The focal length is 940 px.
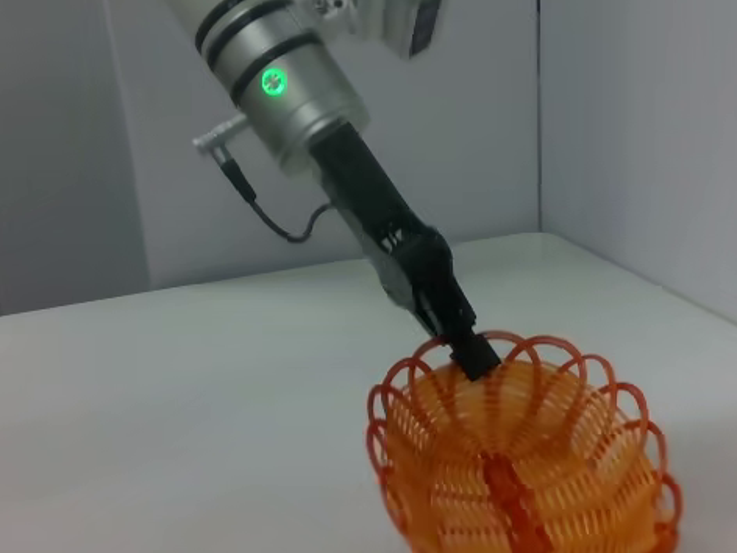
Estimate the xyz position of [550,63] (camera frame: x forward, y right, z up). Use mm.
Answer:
(907, 175, 205)

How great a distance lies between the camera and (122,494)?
53.7 centimetres

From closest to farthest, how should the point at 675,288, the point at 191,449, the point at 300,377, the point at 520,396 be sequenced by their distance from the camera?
the point at 520,396
the point at 191,449
the point at 300,377
the point at 675,288

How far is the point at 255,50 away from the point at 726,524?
12.92 inches

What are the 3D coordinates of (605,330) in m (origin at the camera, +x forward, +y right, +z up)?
(0.721, 0.180, -0.041)

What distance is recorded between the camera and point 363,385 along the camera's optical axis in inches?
25.73

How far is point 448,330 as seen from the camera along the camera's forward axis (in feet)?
1.50

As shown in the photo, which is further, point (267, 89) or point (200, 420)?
point (200, 420)

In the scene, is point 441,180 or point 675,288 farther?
point 441,180

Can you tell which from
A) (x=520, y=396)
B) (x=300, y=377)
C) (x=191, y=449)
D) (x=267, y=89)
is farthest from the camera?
(x=300, y=377)

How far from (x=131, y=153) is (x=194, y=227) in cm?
8.8

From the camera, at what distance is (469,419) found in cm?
49.5

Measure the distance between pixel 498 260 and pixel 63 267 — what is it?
2.028 feet

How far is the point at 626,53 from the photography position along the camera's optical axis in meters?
0.79

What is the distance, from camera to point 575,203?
35.90 inches

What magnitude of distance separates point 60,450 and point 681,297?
1.610 ft

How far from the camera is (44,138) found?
117.6 cm

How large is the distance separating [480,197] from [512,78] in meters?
0.12

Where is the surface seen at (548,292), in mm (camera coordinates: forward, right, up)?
(806, 154, -14)

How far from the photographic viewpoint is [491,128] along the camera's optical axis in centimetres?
93.6

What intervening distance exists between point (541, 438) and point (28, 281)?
0.91 meters

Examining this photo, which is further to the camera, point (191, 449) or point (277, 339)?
point (277, 339)

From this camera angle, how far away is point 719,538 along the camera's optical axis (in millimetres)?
468
